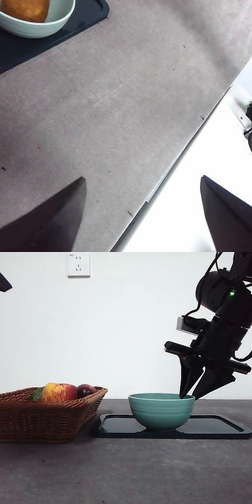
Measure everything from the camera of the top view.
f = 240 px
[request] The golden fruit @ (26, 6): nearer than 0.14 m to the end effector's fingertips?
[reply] No
